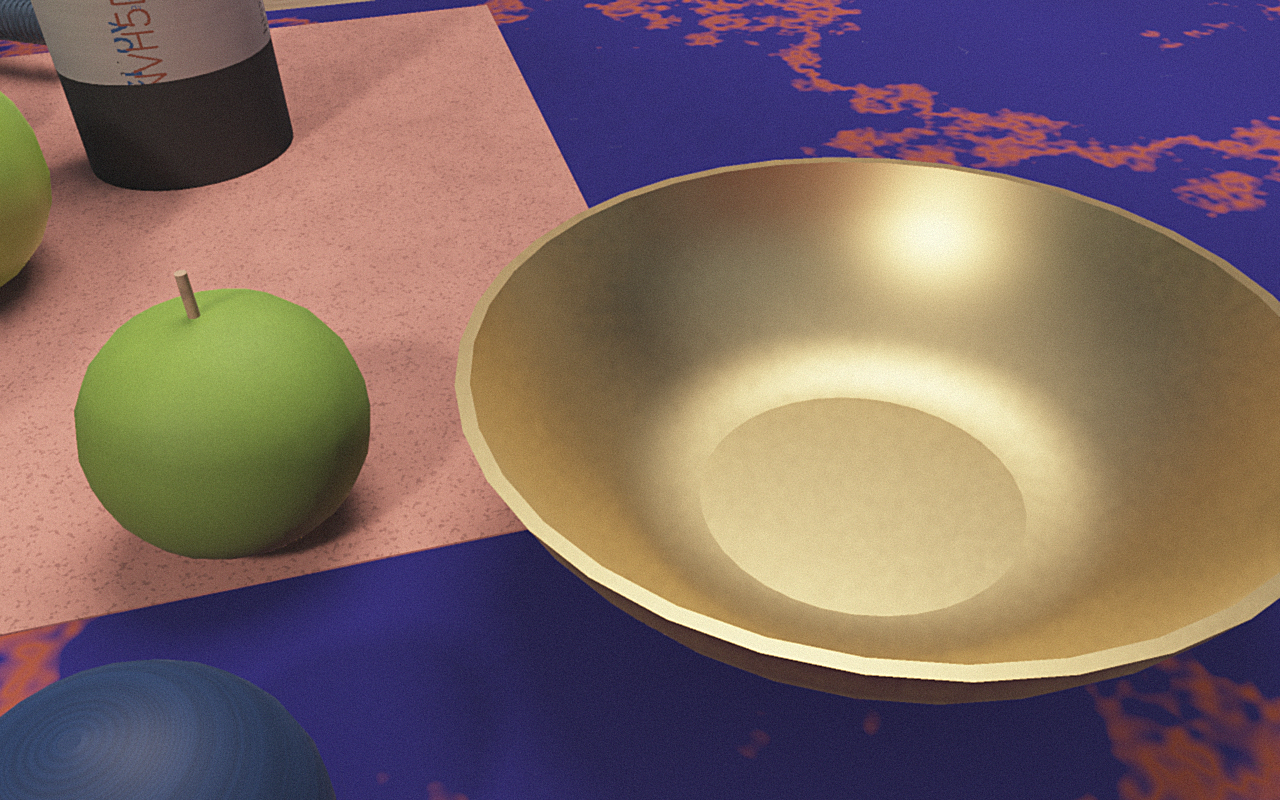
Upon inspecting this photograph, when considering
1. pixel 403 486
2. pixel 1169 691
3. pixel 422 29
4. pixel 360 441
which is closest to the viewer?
pixel 1169 691

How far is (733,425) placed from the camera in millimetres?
272

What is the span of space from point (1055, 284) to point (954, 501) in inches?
2.66

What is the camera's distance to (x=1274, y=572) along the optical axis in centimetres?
17.4

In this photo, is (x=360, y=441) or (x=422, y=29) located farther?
(x=422, y=29)

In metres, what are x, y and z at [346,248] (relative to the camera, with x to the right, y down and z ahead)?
(-0.097, -0.050, 0.358)

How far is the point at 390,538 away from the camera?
0.249 meters

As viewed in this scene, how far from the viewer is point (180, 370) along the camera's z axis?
0.212m

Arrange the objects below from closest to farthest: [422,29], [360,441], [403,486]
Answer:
[360,441]
[403,486]
[422,29]

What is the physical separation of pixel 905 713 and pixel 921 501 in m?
0.056

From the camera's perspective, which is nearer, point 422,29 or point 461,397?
point 461,397

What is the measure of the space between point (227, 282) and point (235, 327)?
0.438ft

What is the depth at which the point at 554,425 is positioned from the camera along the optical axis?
243 mm

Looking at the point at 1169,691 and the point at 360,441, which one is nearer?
the point at 1169,691

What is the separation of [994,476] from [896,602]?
0.160 feet

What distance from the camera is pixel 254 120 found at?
400mm

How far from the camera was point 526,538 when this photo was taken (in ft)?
0.814

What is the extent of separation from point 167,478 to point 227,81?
0.733 feet

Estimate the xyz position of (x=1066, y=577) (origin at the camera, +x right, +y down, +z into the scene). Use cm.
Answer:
(8.9, 3.7, 22.6)

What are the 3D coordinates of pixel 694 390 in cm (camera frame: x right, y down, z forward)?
(1.4, -0.2, 27.7)

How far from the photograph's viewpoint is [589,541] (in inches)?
8.48

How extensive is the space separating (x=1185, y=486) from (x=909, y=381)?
0.075 m

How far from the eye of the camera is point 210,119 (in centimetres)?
38.7
